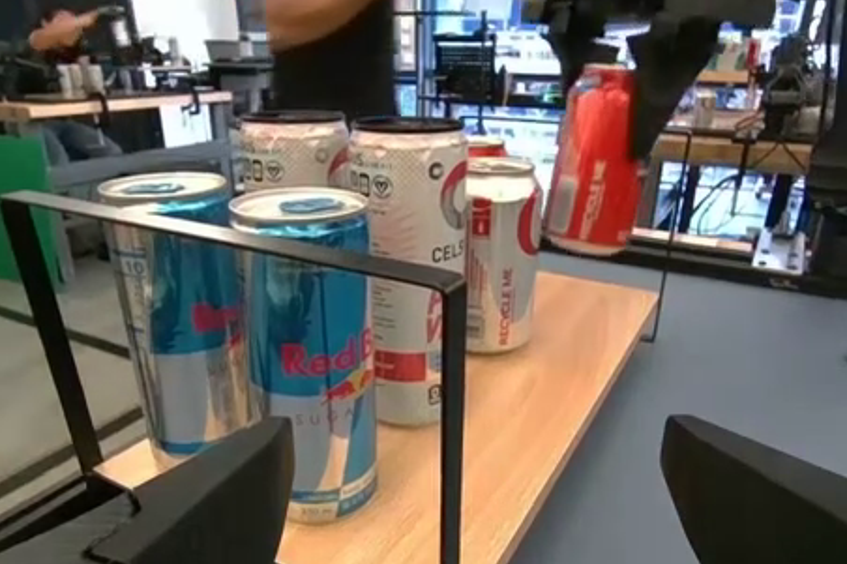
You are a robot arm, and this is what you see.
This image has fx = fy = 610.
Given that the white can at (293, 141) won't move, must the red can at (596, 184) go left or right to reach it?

Left

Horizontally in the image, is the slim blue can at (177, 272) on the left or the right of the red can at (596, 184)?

Left

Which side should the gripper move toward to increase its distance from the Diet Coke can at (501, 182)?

Left

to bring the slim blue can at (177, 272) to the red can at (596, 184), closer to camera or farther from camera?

Farther

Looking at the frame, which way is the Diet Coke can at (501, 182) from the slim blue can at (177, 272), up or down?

Up

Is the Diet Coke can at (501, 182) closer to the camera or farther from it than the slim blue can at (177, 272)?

Farther

